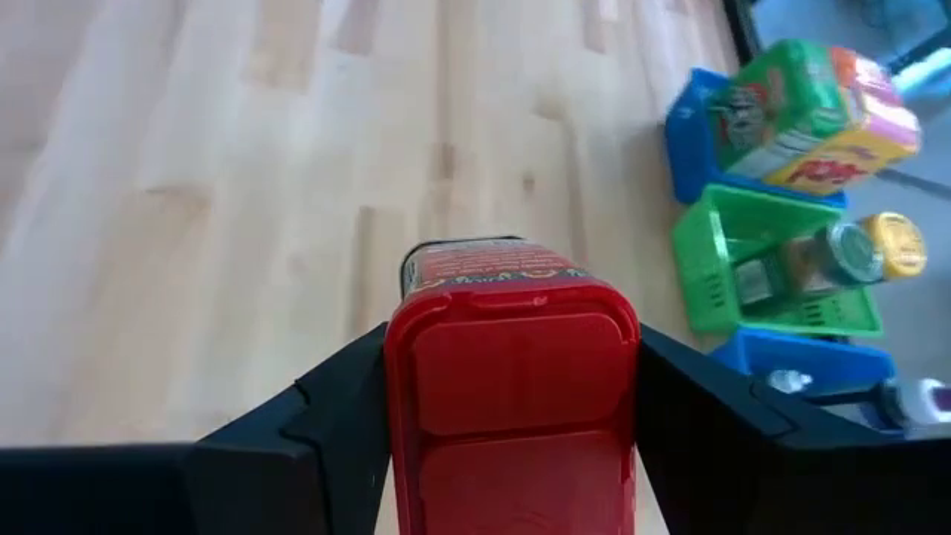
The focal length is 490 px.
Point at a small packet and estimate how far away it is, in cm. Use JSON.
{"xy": [510, 370], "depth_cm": 8.4}
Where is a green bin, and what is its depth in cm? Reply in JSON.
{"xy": [713, 268], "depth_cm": 35.6}
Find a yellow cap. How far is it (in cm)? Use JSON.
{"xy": [898, 245], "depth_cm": 33.0}
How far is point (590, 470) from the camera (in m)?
0.089
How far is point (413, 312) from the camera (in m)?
0.083
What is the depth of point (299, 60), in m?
0.350
